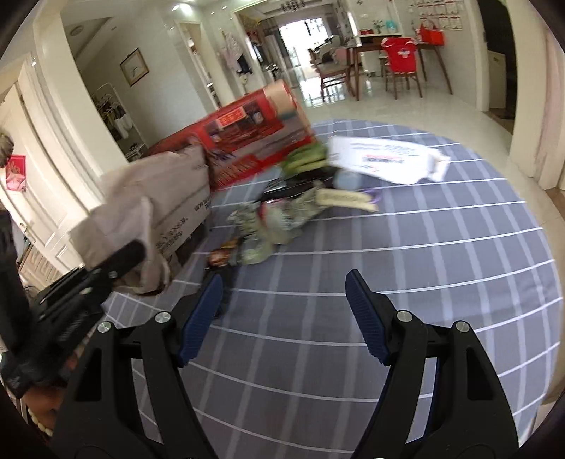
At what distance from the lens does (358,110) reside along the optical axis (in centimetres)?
203.4

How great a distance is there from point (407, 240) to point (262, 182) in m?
0.179

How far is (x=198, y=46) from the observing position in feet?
8.605

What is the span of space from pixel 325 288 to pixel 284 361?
0.188 ft

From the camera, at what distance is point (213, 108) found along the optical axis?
272.5 centimetres

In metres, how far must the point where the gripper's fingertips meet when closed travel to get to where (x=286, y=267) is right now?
0.038

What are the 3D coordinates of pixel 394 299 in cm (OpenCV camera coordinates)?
(7.0, 5.2, 11.9)

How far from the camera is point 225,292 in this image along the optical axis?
16.8cm

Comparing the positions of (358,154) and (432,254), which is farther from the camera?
(358,154)

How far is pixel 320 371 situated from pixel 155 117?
3.451m

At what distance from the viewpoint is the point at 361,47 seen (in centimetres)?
186.0

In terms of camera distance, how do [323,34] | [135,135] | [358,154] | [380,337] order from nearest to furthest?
[380,337], [358,154], [135,135], [323,34]

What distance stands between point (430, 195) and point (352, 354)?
149 mm

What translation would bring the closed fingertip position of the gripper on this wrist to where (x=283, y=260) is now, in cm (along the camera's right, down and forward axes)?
(-0.2, -0.2, 4.3)

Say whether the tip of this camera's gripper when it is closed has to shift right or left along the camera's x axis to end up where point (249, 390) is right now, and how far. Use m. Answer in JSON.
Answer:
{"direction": "left", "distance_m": 0.023}

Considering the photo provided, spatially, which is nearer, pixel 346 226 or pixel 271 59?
pixel 346 226

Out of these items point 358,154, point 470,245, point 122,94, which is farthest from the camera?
point 122,94

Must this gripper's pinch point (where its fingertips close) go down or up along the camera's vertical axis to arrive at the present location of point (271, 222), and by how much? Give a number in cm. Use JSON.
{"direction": "up", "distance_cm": 3.2}

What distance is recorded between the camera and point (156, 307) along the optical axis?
0.177m

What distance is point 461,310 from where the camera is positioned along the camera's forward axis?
93mm

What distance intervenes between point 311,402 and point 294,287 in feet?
0.273

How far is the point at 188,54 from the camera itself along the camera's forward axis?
83.52 inches

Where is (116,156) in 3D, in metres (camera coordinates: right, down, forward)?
(-1.252, -0.457, 1.218)

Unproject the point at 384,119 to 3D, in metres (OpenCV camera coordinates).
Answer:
(0.938, -0.918, 1.737)

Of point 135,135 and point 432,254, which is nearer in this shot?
point 432,254

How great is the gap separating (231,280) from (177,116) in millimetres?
3153

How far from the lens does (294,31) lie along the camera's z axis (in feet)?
10.720
